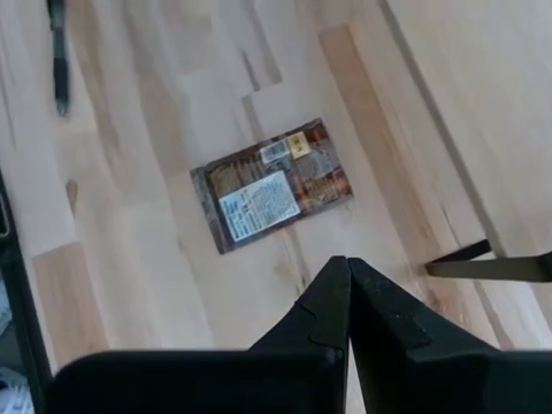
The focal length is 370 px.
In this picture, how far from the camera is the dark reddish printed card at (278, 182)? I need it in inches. about 12.6 inches
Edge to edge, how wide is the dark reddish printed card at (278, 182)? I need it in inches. about 3.0 inches
